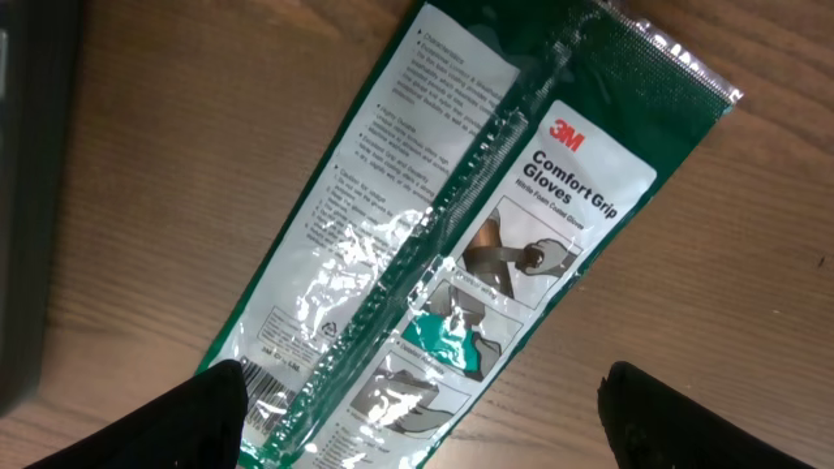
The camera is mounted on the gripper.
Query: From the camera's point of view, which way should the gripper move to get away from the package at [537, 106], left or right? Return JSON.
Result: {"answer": "left"}
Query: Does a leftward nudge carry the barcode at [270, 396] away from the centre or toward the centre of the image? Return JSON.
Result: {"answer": "away from the centre"}
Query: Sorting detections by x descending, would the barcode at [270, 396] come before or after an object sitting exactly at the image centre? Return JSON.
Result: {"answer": "after"}
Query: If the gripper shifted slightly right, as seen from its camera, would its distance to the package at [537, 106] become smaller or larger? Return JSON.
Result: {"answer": "smaller"}
